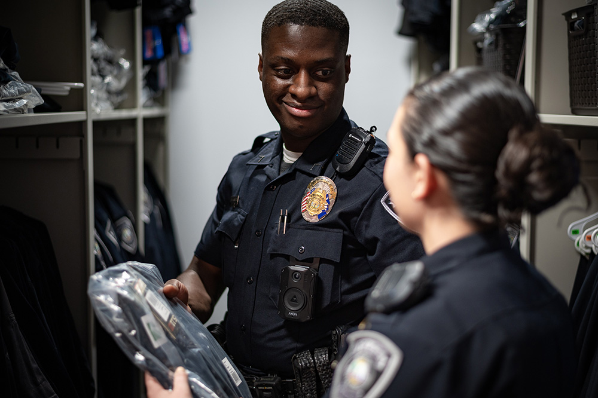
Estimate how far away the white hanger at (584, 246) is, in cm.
141.3
